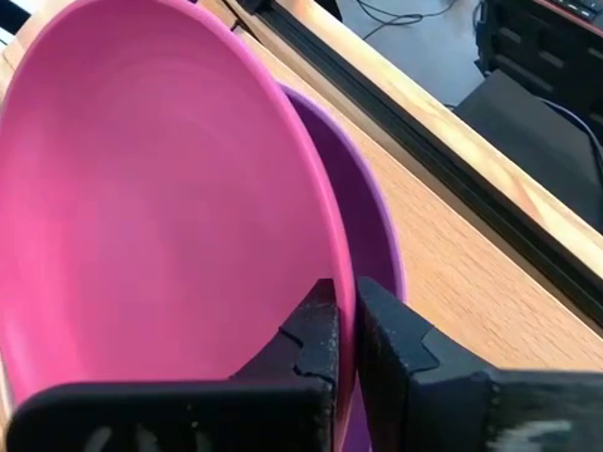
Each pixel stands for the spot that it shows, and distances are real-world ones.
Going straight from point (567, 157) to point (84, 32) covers 656 mm.
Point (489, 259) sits 292 mm from the camera.
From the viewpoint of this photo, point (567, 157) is 598 mm away.
